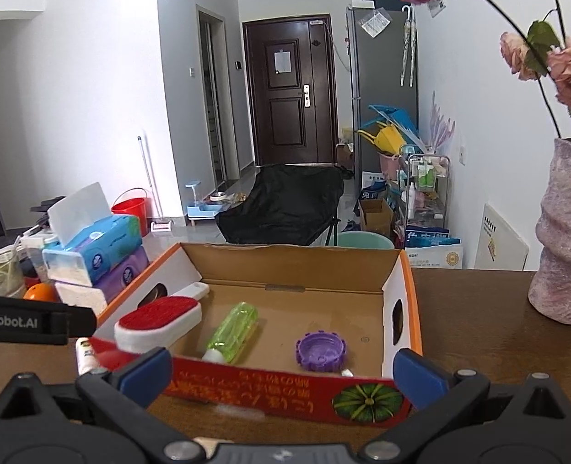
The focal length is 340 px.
What depth does the camera see point (499, 27) at?
=> ~3.1 feet
Camera distance of point (126, 57)?
=> ~7.8 feet
Taking depth into account, what's the distance between point (27, 74) and point (499, 27)?
=> ~12.8 feet
Tell me the distance from the viewpoint to point (227, 35).
=> ~12.3 feet
What's the distance from my viewpoint to point (244, 22)?
=> ~13.4 feet
Report the depth value at point (316, 189).
=> ~5.5 feet
How far off is point (27, 74) from whoever took this picture?
=> ~8.2 feet
i need the depth for point (24, 112)
=> ~8.8 feet
